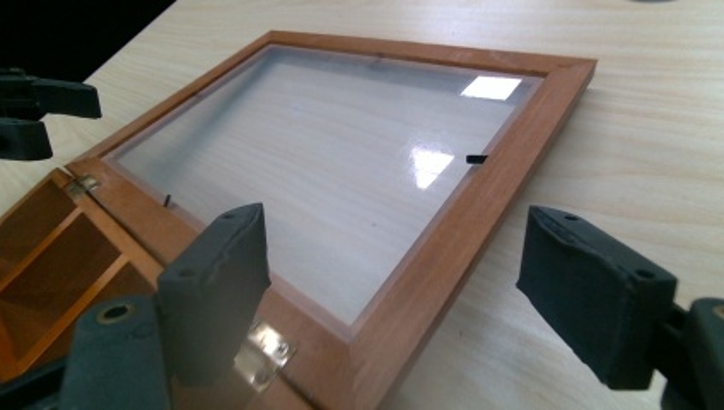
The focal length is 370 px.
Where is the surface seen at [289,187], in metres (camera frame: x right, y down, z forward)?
(-0.044, -0.011, 0.229)

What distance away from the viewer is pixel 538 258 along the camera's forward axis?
8.5 centimetres

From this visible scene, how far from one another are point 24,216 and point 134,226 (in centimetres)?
10.4

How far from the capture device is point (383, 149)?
220 mm

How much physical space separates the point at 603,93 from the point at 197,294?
21.0 cm

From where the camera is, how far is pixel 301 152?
0.243 meters

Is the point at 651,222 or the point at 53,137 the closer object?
the point at 651,222

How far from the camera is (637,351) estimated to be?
0.064 m

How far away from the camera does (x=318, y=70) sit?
0.291 meters

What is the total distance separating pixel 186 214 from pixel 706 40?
0.308 meters

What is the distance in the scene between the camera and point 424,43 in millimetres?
257

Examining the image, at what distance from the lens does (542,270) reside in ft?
0.276

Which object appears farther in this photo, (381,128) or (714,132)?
(381,128)

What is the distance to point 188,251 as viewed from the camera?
0.074 metres

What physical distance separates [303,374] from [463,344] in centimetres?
7.7

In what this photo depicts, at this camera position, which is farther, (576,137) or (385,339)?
(576,137)

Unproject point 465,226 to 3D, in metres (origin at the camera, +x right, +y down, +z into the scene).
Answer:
(0.038, 0.008, 0.136)

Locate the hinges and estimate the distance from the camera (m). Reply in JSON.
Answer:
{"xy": [268, 342], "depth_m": 0.103}
